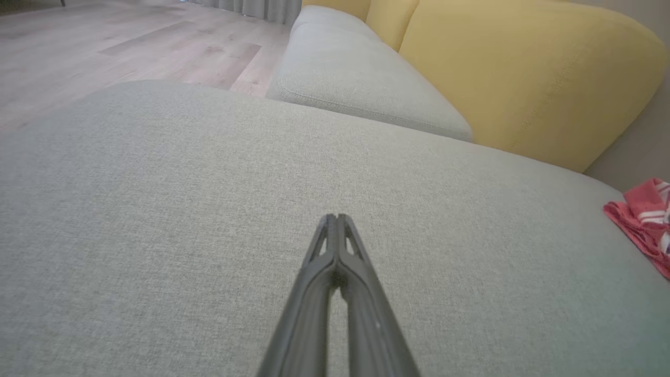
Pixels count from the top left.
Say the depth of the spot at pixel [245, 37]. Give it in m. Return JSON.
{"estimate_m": 2.223}
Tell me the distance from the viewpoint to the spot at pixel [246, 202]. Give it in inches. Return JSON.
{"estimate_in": 8.9}
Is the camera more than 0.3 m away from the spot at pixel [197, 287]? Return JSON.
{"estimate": false}
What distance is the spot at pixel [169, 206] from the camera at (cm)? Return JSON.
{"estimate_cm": 20.7}
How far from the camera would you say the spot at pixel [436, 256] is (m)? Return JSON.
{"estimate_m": 0.232}
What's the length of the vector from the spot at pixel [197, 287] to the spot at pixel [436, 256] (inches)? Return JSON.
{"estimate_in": 7.6}
